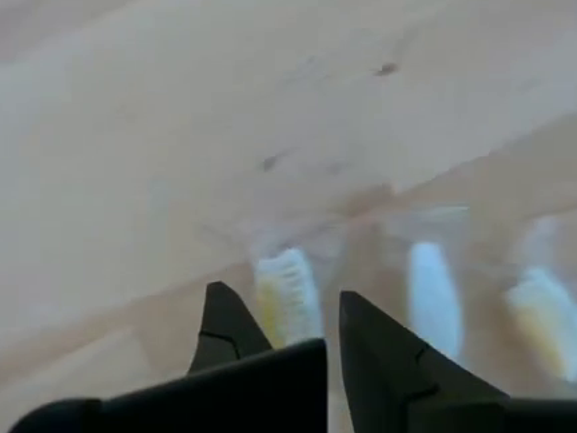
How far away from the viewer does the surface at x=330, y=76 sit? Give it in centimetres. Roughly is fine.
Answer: 15 centimetres.
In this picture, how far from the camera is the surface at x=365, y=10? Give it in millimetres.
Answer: 145 millimetres.
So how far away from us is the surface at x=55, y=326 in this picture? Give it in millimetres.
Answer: 148 millimetres.
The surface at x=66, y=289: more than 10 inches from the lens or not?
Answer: No.
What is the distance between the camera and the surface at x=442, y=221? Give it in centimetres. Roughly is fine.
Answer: 14 centimetres.
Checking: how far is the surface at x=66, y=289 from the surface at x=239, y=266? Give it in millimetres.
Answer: 60 millimetres.
